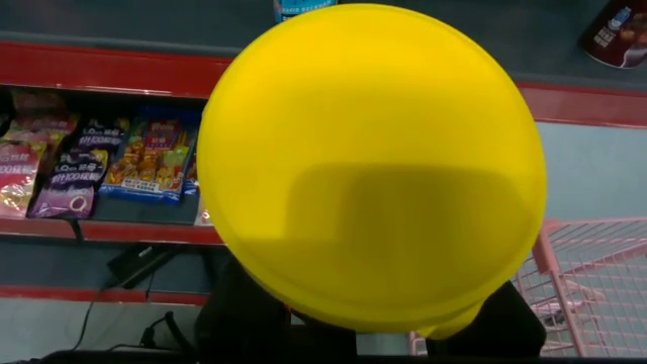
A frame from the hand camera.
How far from the camera would you say point (140, 290) is? No need to be exact. Write numbers in words. one hundred centimetres
Could you estimate how far point (145, 133) is from the camera? No need to be exact. Write numbers in words. seventy-four centimetres
Is point (61, 321) farther from the camera than point (75, 47)? yes
Given point (57, 328) and point (77, 187), return the one farther from the camera. point (57, 328)
How distant is point (77, 187) from point (140, 290)? No need to be exact. Write numbers in words. forty-four centimetres
For this image, determine the depth of point (174, 126). No need to be exact. Write numbers in words. seventy-six centimetres
How far is point (145, 133) away from point (61, 321)? No need to be exact. Write numbers in words. seventy-one centimetres
